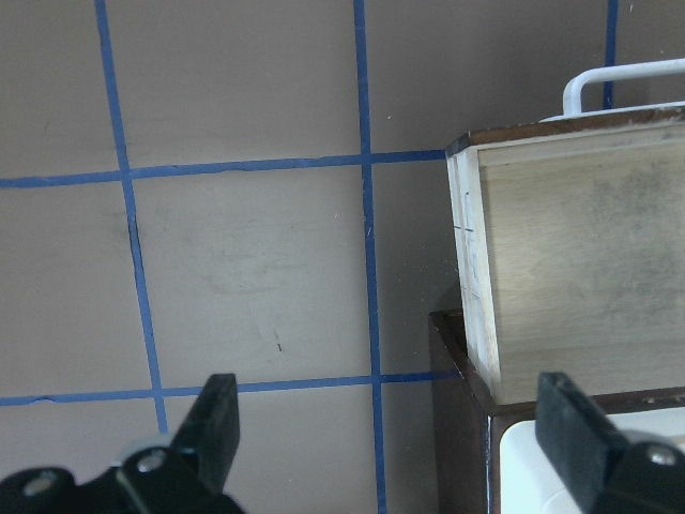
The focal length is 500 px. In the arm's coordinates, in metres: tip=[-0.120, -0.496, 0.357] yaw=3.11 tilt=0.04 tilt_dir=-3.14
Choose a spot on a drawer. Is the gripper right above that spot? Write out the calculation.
Drawer: at (578, 269)
Where the gripper would land: (357, 222)
Error right in the image: about 0.173 m
Error up in the image: about -0.026 m
Image right, in the arm's axes = (cos(yaw), sin(yaw)) = (cos(3.11), sin(3.11)) = (-1.000, 0.032)
Image up, in the arm's axes = (-sin(yaw), cos(yaw)) = (-0.032, -1.000)
Move = error right * image right + error up * image up = 0.173 * (-1.000, 0.032) + (-0.026) * (-0.032, -1.000) = (-0.172, 0.032) m
Target = tip + move = (-0.120, -0.496) + (-0.172, 0.032) = (-0.292, -0.464) m
Distance to move = sqrt((-0.172)^2 + 0.032^2) = 0.175 m
Lined up (within 0.02 m)? 0.175 >= 0.02, so no
